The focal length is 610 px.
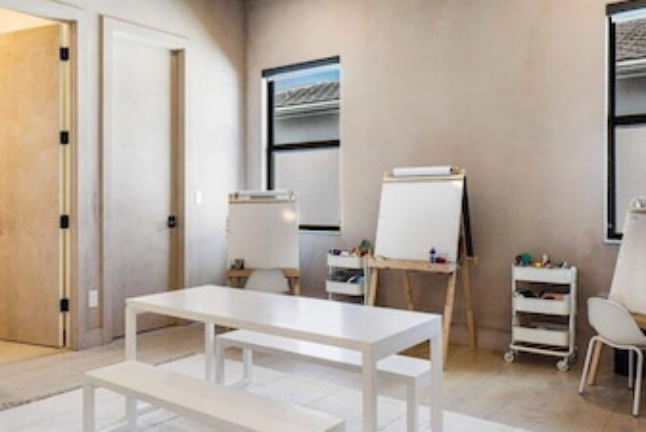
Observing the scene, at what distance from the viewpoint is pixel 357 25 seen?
5.36m

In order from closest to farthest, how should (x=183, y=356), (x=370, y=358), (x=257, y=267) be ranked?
(x=370, y=358) → (x=183, y=356) → (x=257, y=267)

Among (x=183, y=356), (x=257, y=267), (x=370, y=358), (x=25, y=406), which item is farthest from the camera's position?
(x=257, y=267)

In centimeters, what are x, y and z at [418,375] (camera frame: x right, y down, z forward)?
(42, 73, 284)

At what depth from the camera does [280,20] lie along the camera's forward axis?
19.2ft

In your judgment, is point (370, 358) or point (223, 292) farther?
point (223, 292)

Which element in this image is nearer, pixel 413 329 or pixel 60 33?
pixel 413 329

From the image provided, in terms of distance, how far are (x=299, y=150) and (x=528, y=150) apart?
2150 mm

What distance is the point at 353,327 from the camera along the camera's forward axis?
251 cm

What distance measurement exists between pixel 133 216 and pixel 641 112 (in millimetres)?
3843

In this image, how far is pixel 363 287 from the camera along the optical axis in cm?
506

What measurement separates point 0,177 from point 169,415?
2.83 m

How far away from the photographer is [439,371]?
2797 millimetres

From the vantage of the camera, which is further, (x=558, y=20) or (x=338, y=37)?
(x=338, y=37)

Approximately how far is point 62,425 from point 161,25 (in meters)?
3.52

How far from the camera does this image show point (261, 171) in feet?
19.8

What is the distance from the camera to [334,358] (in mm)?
2969

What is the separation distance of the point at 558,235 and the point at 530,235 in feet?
0.63

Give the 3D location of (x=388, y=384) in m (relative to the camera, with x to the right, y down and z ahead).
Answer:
(0.38, 1.04, 3.79)

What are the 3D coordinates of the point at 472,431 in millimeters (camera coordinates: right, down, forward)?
(727, 1068, 3118)

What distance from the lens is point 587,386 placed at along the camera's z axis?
383 cm

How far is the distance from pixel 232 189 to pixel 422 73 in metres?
2.09

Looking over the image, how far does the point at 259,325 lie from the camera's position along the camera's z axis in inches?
99.6
